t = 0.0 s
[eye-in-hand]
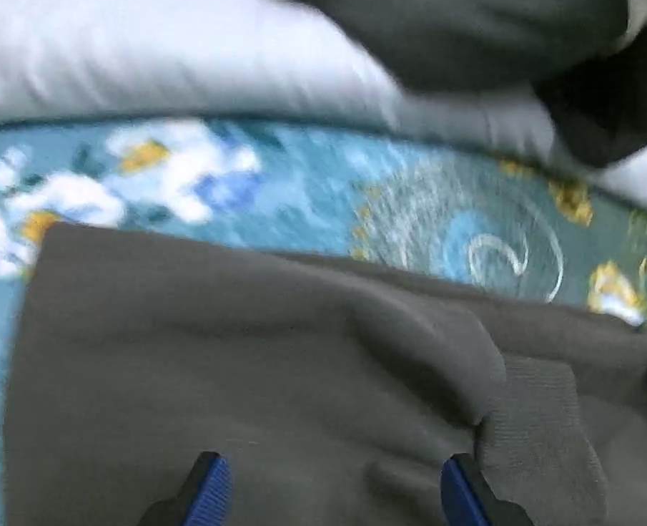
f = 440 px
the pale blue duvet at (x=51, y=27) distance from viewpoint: 0.223 metres
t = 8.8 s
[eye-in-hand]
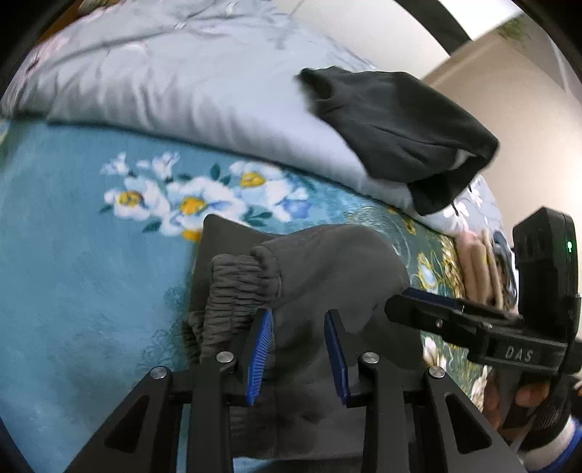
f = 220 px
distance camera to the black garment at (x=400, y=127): 0.292 metres
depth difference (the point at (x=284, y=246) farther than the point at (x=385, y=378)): 0.073 metres
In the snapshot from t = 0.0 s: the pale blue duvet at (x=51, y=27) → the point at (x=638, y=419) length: 0.435 metres
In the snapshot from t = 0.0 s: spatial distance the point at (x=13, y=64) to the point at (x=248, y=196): 0.190 metres
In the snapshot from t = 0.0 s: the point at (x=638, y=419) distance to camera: 0.192 metres
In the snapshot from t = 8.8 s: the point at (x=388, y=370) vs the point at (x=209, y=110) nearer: the point at (x=388, y=370)
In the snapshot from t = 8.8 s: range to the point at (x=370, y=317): 0.147 metres
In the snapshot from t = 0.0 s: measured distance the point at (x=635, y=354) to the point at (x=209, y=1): 0.339 metres
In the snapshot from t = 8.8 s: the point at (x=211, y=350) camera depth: 0.100 metres
